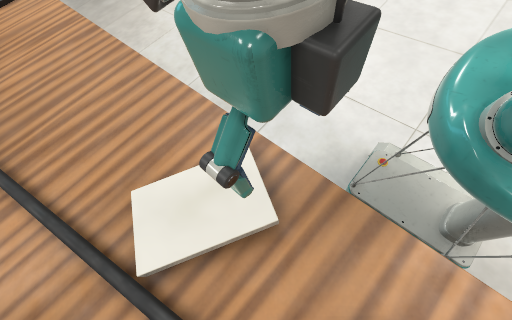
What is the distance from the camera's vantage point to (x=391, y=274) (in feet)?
0.954

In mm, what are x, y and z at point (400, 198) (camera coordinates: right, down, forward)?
(652, 174, 981)

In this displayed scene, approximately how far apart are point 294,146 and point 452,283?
117.8 cm

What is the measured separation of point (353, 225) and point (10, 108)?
33.93 inches

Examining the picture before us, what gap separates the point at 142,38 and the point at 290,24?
278.6cm

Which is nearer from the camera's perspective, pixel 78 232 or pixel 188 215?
pixel 188 215

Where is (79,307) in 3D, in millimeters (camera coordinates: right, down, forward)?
(-265, 221, 326)

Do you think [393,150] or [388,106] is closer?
[393,150]

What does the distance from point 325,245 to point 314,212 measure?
0.163 feet

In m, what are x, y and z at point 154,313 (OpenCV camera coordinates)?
(-0.135, 0.205, 0.290)

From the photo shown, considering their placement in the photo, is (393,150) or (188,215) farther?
(393,150)

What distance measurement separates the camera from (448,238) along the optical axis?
87.4 cm

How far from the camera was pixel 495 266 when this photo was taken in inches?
39.20

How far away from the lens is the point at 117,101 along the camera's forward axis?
1.725ft

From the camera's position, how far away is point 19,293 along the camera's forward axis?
1.142 ft

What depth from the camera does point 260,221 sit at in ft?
1.057

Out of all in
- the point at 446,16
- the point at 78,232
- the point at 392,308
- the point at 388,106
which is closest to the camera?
the point at 392,308

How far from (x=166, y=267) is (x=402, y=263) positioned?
0.335 meters

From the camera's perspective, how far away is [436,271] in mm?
285

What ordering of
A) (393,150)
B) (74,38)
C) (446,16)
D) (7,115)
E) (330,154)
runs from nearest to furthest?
(7,115)
(74,38)
(393,150)
(330,154)
(446,16)

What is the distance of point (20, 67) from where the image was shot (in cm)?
65.7

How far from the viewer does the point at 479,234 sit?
74.9 centimetres

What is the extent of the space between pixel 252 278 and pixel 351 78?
30.1cm
